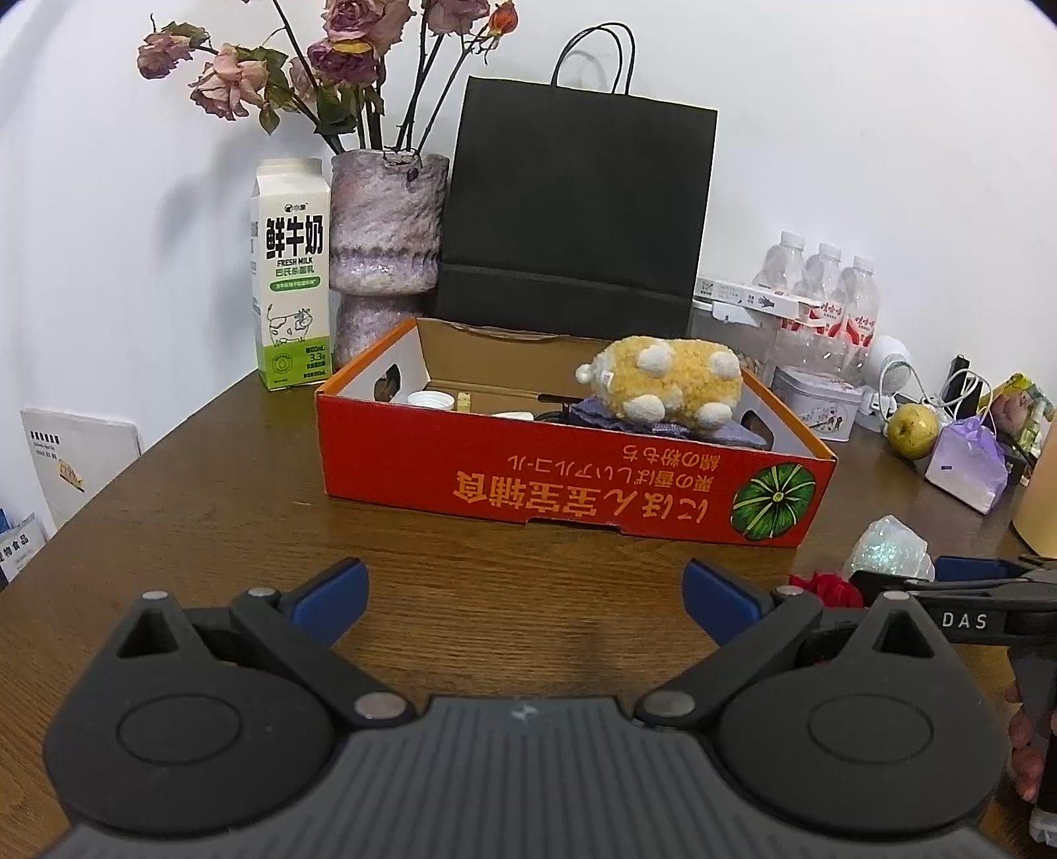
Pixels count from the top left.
- The yellow plush toy at pixel (647, 380) width?
- 51mm.
- How far is it from the yellow plush toy at pixel (647, 380) over to the orange box at pixel (464, 463)?
- 118mm.
- Along the viewing direction, how far away is the orange box at pixel (464, 463)?
- 281mm.
- Estimate depth: the yellow plush toy at pixel (647, 380).
- 283mm.
